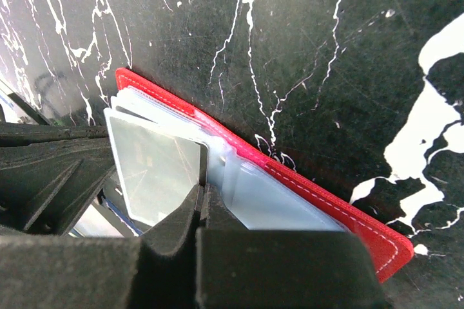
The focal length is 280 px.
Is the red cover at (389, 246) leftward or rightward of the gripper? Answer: Right.
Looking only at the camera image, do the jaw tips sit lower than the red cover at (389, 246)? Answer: No.
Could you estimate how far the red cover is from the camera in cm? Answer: 9.7 centimeters.
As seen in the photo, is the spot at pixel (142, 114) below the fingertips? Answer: No.
